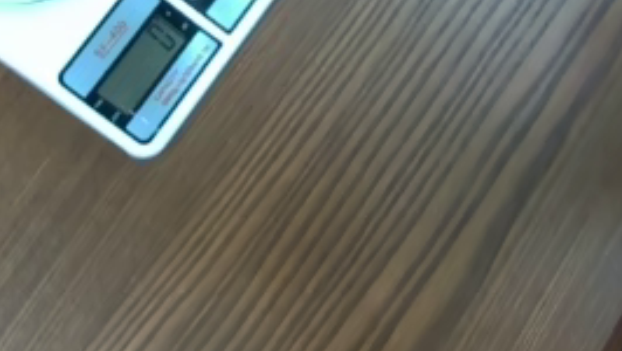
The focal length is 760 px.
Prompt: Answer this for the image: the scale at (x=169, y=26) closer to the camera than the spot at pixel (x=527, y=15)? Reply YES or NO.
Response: YES

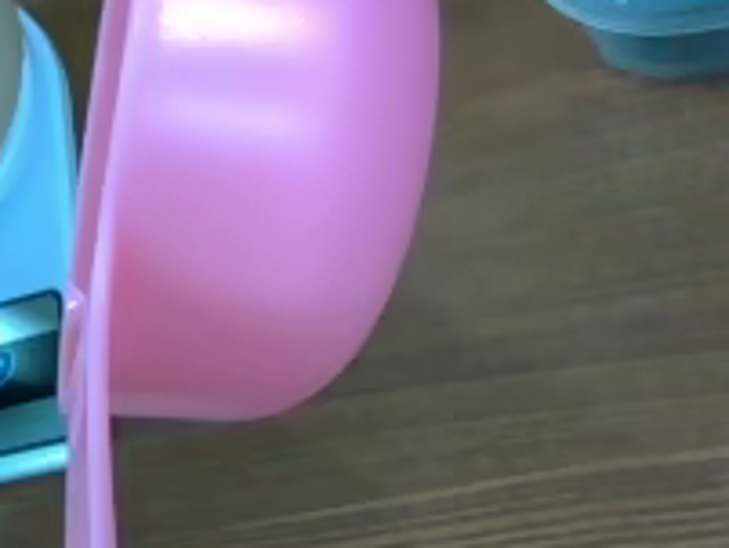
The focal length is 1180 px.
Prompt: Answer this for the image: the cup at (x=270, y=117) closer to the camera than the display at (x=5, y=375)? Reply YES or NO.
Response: YES

